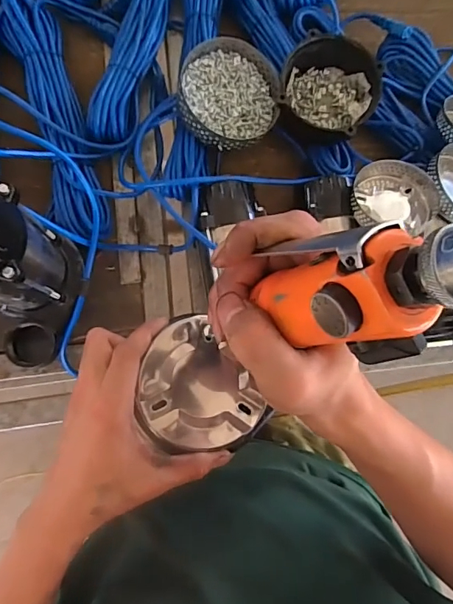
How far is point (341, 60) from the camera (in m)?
0.56
